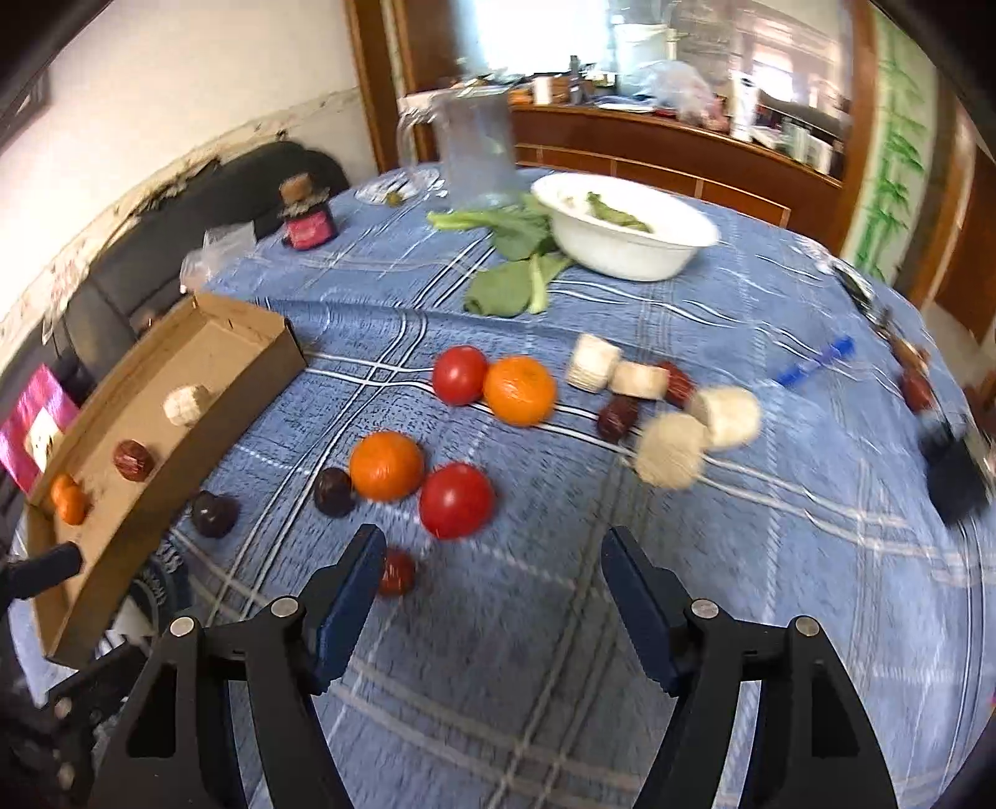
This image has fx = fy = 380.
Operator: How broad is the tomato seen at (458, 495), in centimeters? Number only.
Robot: 3.1
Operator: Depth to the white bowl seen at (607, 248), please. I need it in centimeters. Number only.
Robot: 24.2
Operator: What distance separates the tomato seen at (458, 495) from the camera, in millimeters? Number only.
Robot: 147
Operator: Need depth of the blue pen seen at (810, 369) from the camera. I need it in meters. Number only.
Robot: 0.201
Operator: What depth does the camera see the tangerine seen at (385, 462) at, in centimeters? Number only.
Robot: 16.1
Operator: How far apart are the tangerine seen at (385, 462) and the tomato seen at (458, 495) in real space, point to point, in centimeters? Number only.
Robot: 3.7
